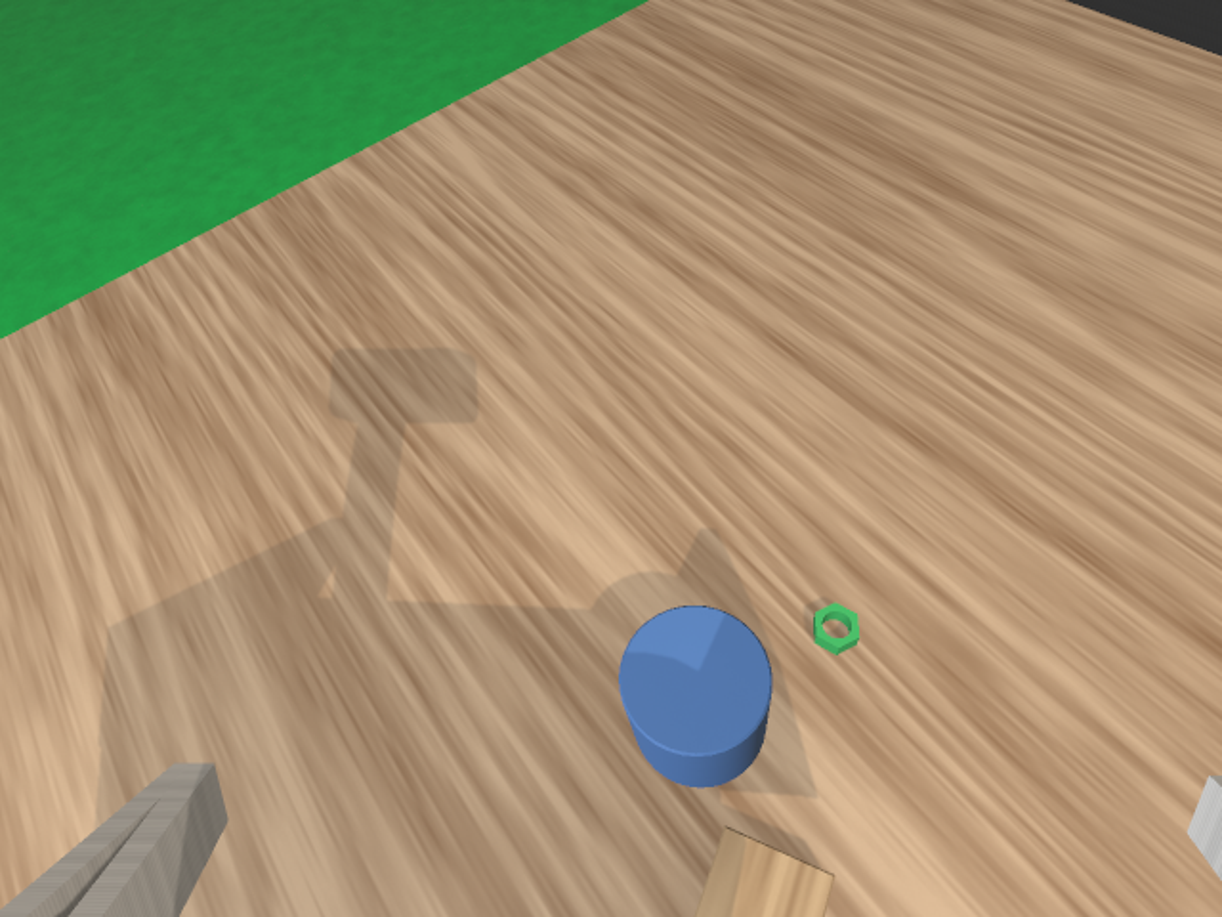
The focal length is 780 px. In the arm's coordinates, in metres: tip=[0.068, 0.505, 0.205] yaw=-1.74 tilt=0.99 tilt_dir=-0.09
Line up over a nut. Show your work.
Nut: at (842, 618)
Going straight down, the gripper lands at: (717, 901)
Error right in the image ≈ 0.043 m
Error up in the image ≈ 0.078 m
Image right, in the arm's axes = (cos(yaw), sin(yaw)) = (cos(-1.74), sin(-1.74)) = (-0.168, -0.986)
Image up, in the arm's axes = (-sin(yaw), cos(yaw)) = (0.986, -0.168)
Move = error right * image right + error up * image up = 0.043 * (-0.168, -0.986) + 0.078 * (0.986, -0.168) = (0.070, -0.056) m
New position = tip + move = (0.068, 0.505) + (0.070, -0.056) = (0.138, 0.449) m
Distance to move = sqrt(0.070^2 + (-0.056)^2) = 0.090 m
Lined up before moving (within 0.02 m)? 0.090 >= 0.02, so no
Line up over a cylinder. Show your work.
Cylinder: at (697, 694)
Going straight down, the gripper lands at: (717, 901)
Error right in the image ≈ -0.002 m
Error up in the image ≈ 0.045 m
Image right, in the arm's axes = (cos(yaw), sin(yaw)) = (cos(-1.74), sin(-1.74)) = (-0.168, -0.986)
Image up, in the arm's axes = (-sin(yaw), cos(yaw)) = (0.986, -0.168)
Move = error right * image right + error up * image up = -0.002 * (-0.168, -0.986) + 0.045 * (0.986, -0.168) = (0.045, -0.006) m
New position = tip + move = (0.068, 0.505) + (0.045, -0.006) = (0.113, 0.499) m
Distance to move = sqrt(0.045^2 + (-0.006)^2) = 0.045 m
Lined up before moving (within 0.02 m)? 0.045 >= 0.02, so no
